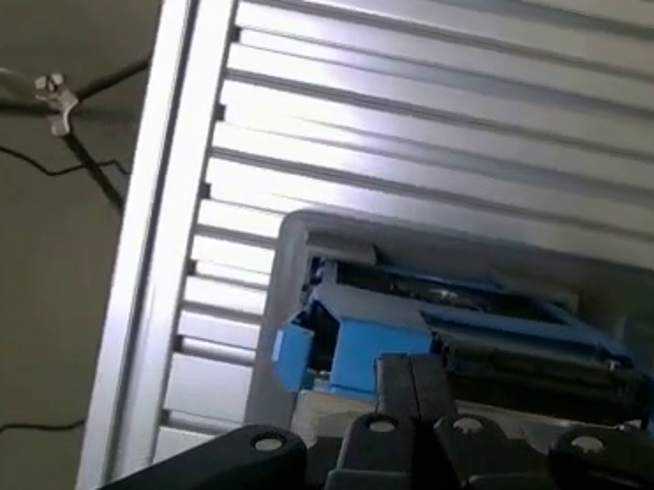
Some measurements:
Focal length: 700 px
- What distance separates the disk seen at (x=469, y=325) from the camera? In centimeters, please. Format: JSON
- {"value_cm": 23.0}
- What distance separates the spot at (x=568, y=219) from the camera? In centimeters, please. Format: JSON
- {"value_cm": 35.0}
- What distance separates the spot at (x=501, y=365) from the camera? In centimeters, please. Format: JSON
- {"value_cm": 20.1}
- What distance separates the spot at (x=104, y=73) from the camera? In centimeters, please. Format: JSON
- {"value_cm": 124.2}
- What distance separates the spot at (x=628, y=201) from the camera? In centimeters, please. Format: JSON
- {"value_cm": 34.7}
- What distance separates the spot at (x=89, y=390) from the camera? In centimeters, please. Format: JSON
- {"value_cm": 128.9}
